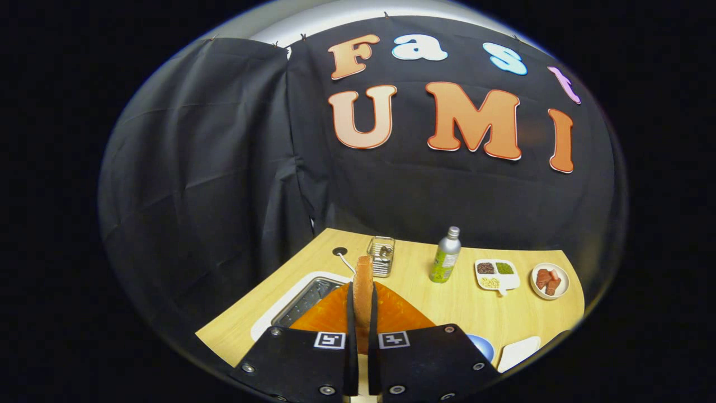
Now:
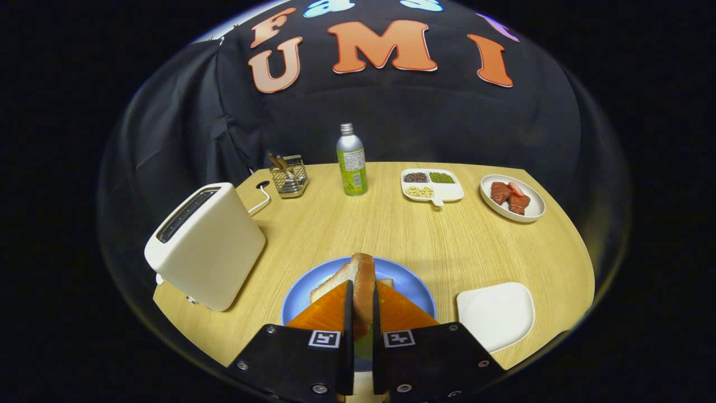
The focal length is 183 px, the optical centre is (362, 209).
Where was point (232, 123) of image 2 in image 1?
[302, 167]
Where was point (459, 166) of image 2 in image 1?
[516, 253]
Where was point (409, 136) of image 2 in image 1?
[481, 221]
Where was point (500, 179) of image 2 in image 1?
[545, 267]
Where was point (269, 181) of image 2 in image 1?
[347, 250]
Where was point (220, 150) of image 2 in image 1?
[284, 193]
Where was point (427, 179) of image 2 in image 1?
[494, 270]
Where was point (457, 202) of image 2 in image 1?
[514, 289]
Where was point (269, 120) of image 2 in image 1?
[345, 176]
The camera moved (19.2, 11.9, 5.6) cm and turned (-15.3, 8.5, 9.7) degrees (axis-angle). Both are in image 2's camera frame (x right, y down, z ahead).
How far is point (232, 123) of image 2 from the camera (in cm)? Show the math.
Same point in image 1: (302, 167)
Lens distortion: too large to triangulate
Depth ≈ 66.1 cm
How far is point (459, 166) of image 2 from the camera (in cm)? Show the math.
Same point in image 1: (516, 253)
Lens distortion: too large to triangulate
Depth ≈ 57.4 cm
